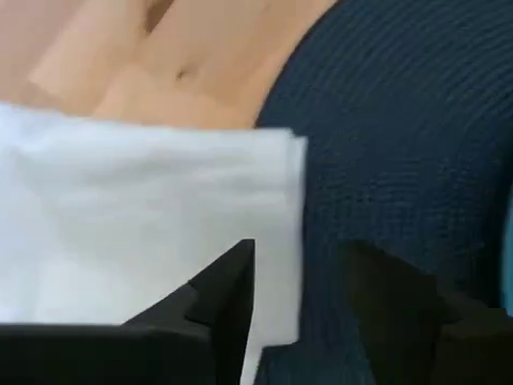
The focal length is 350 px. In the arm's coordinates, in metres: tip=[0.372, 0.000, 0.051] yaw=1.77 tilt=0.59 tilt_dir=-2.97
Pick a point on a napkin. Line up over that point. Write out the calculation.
Napkin: pixel (84, 209)
Going straight down, the gripper lands at: (289, 263)
Error right in the image ≈ -0.103 m
Error up in the image ≈ 0.028 m
Image right, in the arm's axes = (cos(yaw), sin(yaw)) = (cos(1.77), sin(1.77)) = (-0.198, 0.980)
Image up, in the arm's axes = (-sin(yaw), cos(yaw)) = (-0.980, -0.198)
Move = error right × image right + error up × image up = -0.103 × (-0.198, 0.980) + 0.028 × (-0.980, -0.198) = (-0.007, -0.106) m
Goal = tip + move = (0.372, 0.000) + (-0.007, -0.106) = (0.365, -0.106) m
Distance to move = √((-0.007)² + (-0.106)²) = 0.106 m
Lined up already (within 0.02 m)? 0.106 ≥ 0.02, so no
